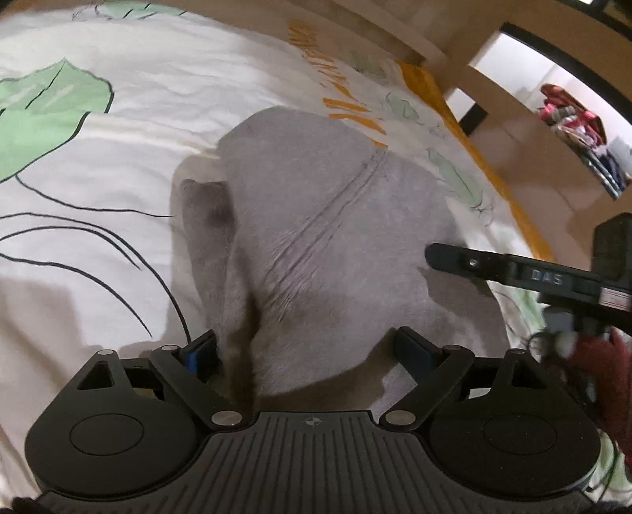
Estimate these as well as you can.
### Measure the straight-line distance from pixel (313, 337) to pixel (463, 110). In inches, please. Roughly is fine. Return JSON.
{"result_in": 41}

### Measure the straight-line distance from pixel (462, 207) to pixel (181, 260). In inches, please. Roughly is fine. Return JSON.
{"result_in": 14}

### Measure the straight-line distance from pixel (440, 140) to pixel (426, 395). In inches, please. Roughly is fine. Return JSON.
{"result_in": 24}

### Distance from camera to pixel (463, 110) minus distance to pixel (313, 337): what is it in inches? Roughly is fine. Return JSON.
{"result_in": 27}

### Which is nearest the camera out of pixel (141, 132) and pixel (181, 260)? Return JSON.
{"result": "pixel (181, 260)"}

### Tell me the distance from the camera to pixel (462, 207). In inches, please. Roughly is fine. Return JSON.
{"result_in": 14}

